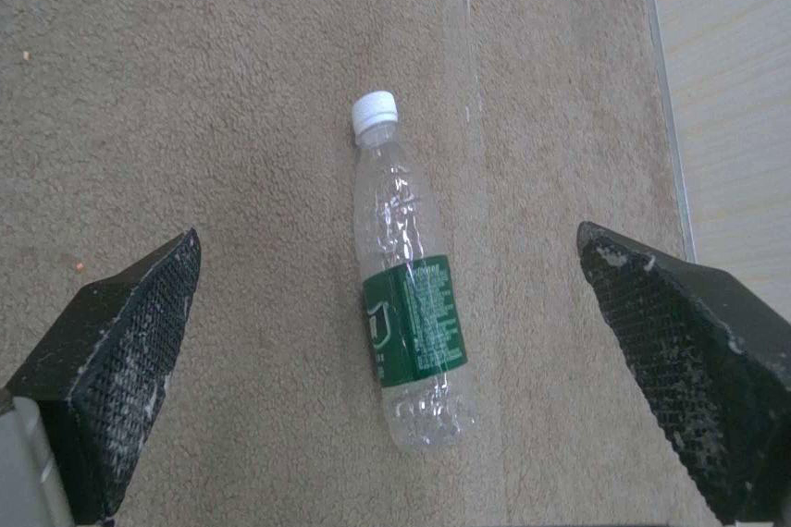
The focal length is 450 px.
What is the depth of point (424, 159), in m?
0.362
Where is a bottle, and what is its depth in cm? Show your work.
Pixel: (416, 337)
Edge pixels: (361, 277), (447, 260)
Size in pixels = √((447 - 361)² + (277 - 260)²) = 88 px
Real size ≈ 5.4 cm
Distance = focal length × real size / size in pixels = 450 × 5.4 / 88 = 27.6 cm
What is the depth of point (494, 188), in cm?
40.4
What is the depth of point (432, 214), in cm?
29.5
